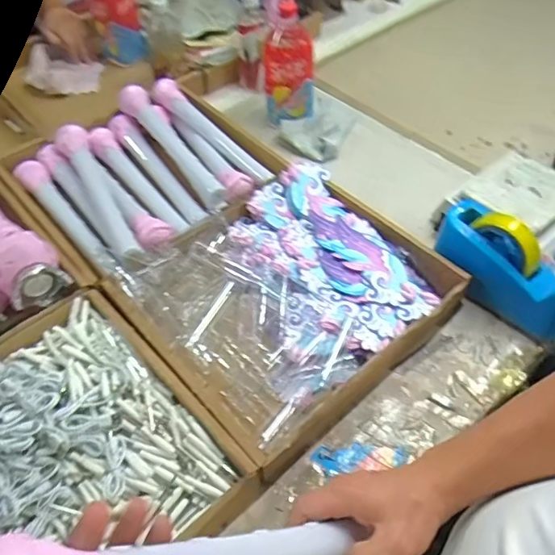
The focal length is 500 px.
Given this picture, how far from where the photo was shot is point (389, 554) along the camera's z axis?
33.4cm

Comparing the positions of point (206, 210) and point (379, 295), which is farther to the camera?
point (206, 210)

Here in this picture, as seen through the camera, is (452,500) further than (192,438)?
No

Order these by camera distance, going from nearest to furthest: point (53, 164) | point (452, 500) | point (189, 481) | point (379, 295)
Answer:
1. point (452, 500)
2. point (189, 481)
3. point (379, 295)
4. point (53, 164)

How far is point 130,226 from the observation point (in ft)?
2.479

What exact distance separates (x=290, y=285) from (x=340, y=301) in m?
0.073

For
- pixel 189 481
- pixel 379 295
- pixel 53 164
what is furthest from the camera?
pixel 53 164

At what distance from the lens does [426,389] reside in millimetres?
634

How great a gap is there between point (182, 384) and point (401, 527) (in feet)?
1.052

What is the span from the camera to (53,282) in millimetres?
688

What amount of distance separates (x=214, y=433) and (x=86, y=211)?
441 mm

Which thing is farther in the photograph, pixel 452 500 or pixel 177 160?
pixel 177 160

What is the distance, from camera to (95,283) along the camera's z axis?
68.3 centimetres

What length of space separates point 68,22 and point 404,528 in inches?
45.25

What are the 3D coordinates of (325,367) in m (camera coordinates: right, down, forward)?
(0.063, 0.117, 0.651)

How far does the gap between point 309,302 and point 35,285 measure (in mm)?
365

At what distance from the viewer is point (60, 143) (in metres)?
0.847

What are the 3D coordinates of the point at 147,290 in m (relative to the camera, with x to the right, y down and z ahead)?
(-0.171, 0.016, 0.655)

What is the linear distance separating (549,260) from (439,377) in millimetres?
236

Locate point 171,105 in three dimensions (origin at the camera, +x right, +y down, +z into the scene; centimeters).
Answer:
(-19.6, -31.8, 92.0)

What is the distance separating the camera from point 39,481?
539 mm

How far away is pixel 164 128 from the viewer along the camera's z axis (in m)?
0.873

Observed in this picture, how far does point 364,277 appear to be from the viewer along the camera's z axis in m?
0.697
